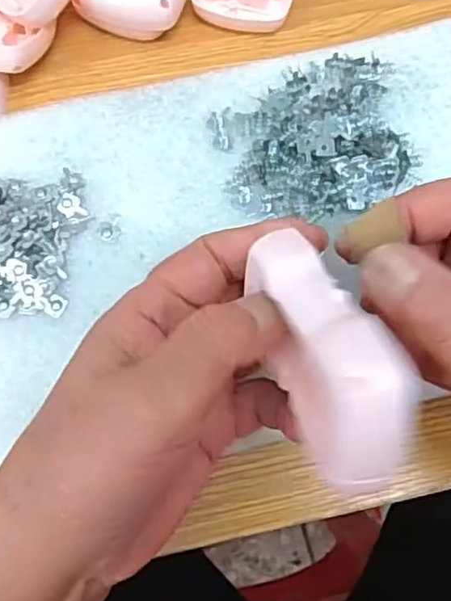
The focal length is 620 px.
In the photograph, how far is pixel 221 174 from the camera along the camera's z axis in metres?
0.31

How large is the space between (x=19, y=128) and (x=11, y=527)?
20.0 cm

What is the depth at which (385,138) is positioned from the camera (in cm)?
29.6

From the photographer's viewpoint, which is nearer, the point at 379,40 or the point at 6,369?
the point at 6,369

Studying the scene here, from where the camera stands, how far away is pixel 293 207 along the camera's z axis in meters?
0.30

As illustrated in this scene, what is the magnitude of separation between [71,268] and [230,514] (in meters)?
0.14

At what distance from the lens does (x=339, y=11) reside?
13.21 inches

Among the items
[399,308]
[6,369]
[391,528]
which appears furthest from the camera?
[391,528]

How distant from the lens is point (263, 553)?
1002mm

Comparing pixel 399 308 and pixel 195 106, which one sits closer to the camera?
pixel 399 308

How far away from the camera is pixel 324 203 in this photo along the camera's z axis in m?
0.29

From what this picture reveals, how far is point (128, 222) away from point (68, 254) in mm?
33

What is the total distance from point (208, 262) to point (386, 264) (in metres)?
0.07

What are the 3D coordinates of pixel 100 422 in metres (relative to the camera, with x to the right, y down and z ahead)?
(-0.037, 0.036, 0.187)

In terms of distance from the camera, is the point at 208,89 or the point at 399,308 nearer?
the point at 399,308

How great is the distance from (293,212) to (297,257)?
9.5 cm

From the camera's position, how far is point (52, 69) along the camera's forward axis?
1.083 feet

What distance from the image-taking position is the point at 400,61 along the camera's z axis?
317 mm

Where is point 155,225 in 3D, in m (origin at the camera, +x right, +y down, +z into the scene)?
(-0.034, -0.037, 0.301)

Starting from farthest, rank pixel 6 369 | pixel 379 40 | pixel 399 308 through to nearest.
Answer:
1. pixel 379 40
2. pixel 6 369
3. pixel 399 308

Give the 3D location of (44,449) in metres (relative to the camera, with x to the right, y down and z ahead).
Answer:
(-0.055, 0.045, 0.195)

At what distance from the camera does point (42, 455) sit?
7.66 inches

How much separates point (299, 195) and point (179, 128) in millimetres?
72
